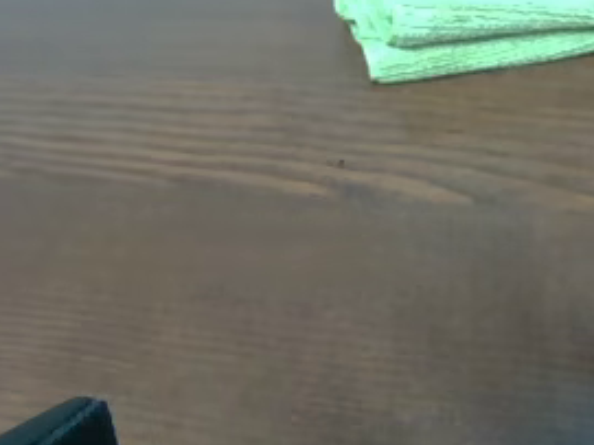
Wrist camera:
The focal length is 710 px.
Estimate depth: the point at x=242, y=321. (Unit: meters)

0.282

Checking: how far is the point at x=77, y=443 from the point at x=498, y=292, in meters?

0.200

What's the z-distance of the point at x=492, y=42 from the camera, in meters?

0.356

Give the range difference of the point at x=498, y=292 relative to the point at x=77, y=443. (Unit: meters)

0.171

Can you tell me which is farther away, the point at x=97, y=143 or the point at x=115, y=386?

point at x=97, y=143

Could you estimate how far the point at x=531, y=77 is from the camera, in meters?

0.357

